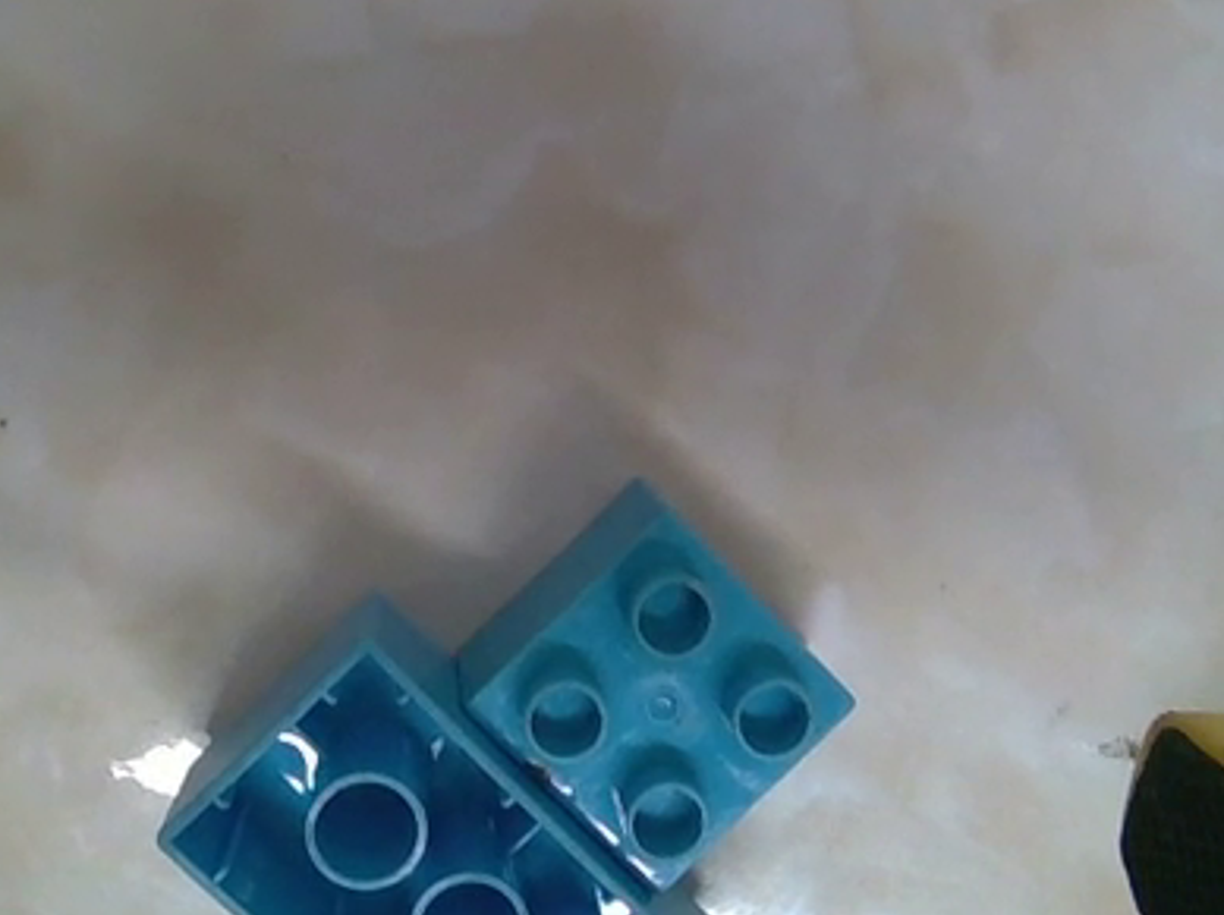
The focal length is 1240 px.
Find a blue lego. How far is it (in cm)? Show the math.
Position in the image: (640, 680)
Edges: (538, 579), (756, 797)
Size in the image = sqrt((756 - 538)**2 + (797 - 579)**2) = 308 px
Actual size ~ 3.4 cm
Distance = focal length * actual size / size in the image = 1240 * 3.4 / 308 = 13.7 cm
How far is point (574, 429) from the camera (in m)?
0.153
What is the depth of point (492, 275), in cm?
15.2
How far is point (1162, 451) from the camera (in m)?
0.159
